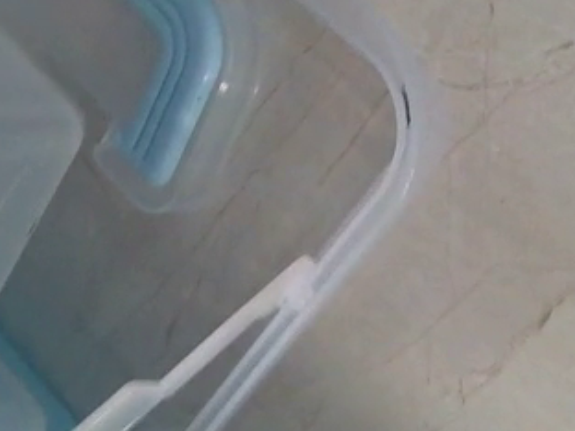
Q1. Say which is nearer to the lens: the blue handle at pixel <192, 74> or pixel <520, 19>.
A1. Pixel <520, 19>.

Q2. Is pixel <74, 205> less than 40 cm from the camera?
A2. Yes.

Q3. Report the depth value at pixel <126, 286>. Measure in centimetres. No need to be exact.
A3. About 23 cm.

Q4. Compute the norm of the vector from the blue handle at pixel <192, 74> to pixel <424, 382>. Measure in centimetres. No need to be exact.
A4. About 11 cm.

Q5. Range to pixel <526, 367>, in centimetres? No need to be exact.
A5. About 17 cm.

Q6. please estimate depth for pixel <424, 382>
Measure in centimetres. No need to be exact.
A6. About 19 cm.

